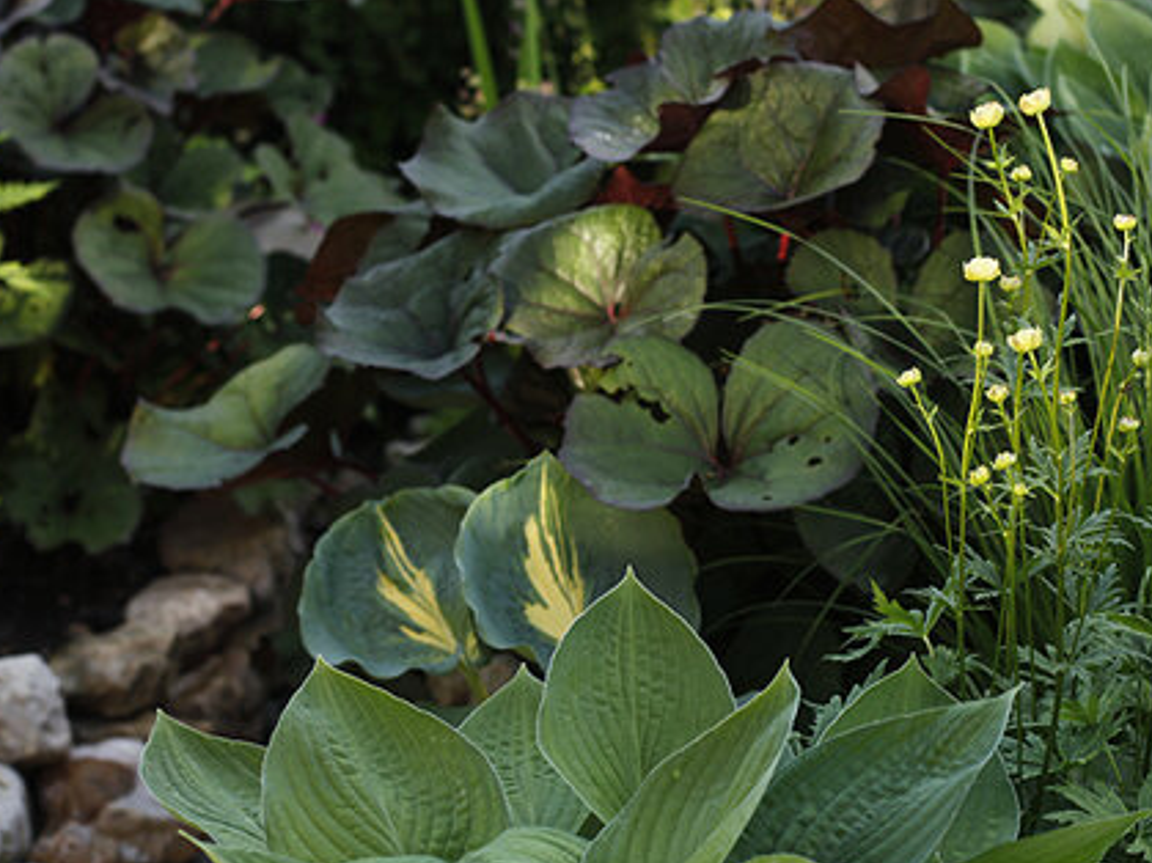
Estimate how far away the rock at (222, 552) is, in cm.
353.3
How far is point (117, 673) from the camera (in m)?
3.28
